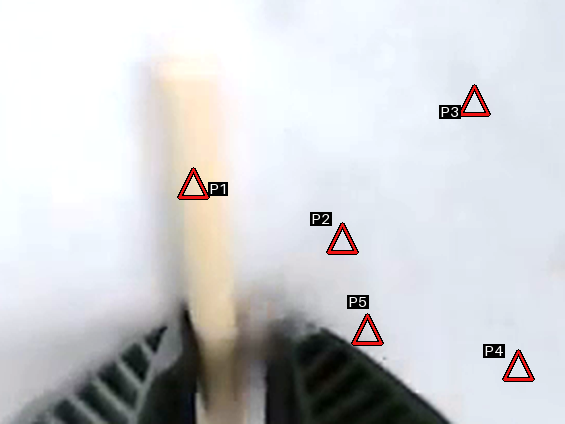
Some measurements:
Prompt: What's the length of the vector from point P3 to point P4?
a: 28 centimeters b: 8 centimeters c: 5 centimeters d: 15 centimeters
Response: c

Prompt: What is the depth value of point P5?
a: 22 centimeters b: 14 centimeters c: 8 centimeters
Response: b

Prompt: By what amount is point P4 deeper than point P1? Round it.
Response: 2 centimeters.

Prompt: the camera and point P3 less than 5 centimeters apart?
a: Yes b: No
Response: b

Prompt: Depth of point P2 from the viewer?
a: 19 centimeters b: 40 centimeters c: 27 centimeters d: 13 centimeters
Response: d

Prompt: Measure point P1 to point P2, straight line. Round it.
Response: 2 centimeters.

